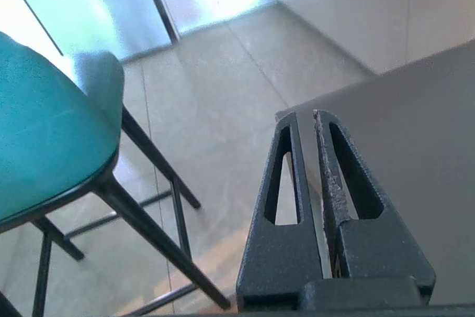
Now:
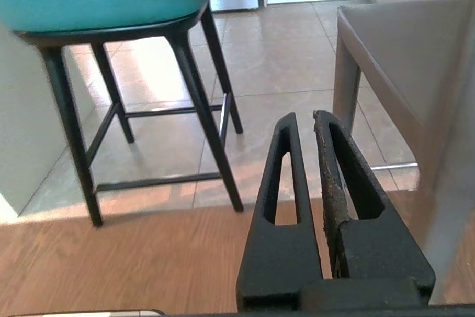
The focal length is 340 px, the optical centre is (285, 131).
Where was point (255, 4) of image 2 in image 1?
[166, 40]
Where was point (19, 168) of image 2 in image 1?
out of view
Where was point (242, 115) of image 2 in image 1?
[193, 187]
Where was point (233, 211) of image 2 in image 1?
[220, 309]
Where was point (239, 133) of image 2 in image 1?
[197, 209]
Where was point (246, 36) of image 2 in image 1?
[169, 81]
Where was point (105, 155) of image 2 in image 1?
[55, 285]
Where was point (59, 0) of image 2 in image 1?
out of view
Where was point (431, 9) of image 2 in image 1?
[375, 94]
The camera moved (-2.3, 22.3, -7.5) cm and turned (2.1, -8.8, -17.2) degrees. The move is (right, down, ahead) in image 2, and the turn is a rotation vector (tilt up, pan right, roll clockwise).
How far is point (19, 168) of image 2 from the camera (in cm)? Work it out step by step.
Same point in image 1: out of view, so can't triangulate
Depth ≈ 100.3 cm
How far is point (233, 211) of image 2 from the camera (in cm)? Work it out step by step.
Same point in image 1: (220, 309)
Lens distortion: small
Corrected for the turn = (220, 309) rotated by (-2.1, 8.8, 17.2) degrees = (221, 300)
Parallax in y = 300 - 211 = 89 px
Pixels from centre = 300 - 131 = 169 px
Depth = (focal length × move down - pixels from centre × move ahead) / parallax = (340 × 22.3 - 169 × (-7.5)) / 89 = (7582 - (-1267.5)) / 89 = 8849.5 / 89 = 99.4 cm
